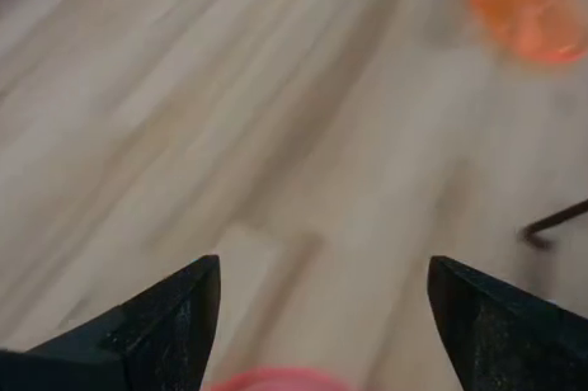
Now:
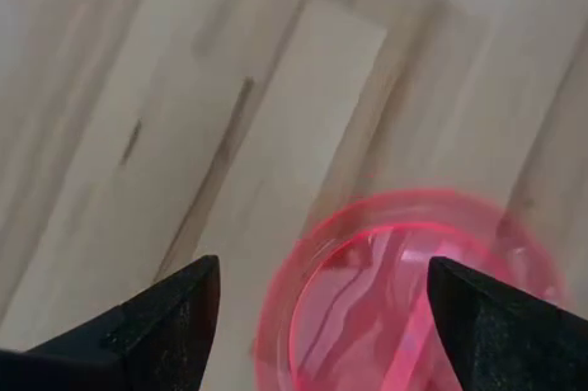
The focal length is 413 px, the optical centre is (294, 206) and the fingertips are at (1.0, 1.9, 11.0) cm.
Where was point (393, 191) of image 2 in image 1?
[278, 365]
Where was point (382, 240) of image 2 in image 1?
out of view
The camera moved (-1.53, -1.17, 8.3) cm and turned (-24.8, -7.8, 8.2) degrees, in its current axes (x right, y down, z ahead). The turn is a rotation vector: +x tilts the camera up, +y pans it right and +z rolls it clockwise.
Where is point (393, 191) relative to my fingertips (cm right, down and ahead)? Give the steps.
Match in image 1: (278, 365)
Lens distortion: small
Corrected for the turn = (278, 365) rotated by (24.8, 7.8, -8.2) degrees = (343, 176)
Disparity in x = 343 − 393 = -50 px
Pixels from centre = 343 − 294 = 49 px
Depth = (focal length × move right − pixels from centre × move ahead) ÷ disparity = (413 × (-1.53) − 49 × 8.3) ÷ (-50) = (-631.89 − 406.7) ÷ (-50) = -1038.59 ÷ (-50) = 20.8 cm
Right of the camera = (x − centre x) × depth ÷ focal length = (393 − 294) × 20.8 ÷ 413 = 5.0 cm
Down from the camera = (y − centre y) × depth ÷ focal length = (191 − 206) × 20.8 ÷ 413 = -0.8 cm
From the fingertips = (right, down, depth) − fingertips = (5.0, -0.8, 20.8) − (1.0, 1.9, 11.0) = (4.0, -2.7, 9.8) cm
Would closing now pinch that exact spot? no
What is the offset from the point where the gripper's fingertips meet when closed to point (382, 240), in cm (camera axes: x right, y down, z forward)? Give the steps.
Match in image 1: out of view, so can't triangulate
Depth by eye ≈ 20.3 cm
Right of the camera = (x − centre x) × depth ÷ focal length = (382 − 294) × 20.3 ÷ 413 = 4.3 cm
Down from the camera = (y − centre y) × depth ÷ focal length = (240 − 206) × 20.3 ÷ 413 = 1.7 cm
From the fingertips = (right, down, depth) − fingertips = (4.3, 1.7, 20.3) − (1.0, 1.9, 11.0) = (3.3, -0.2, 9.3) cm
Would closing now pinch that exact spot? no
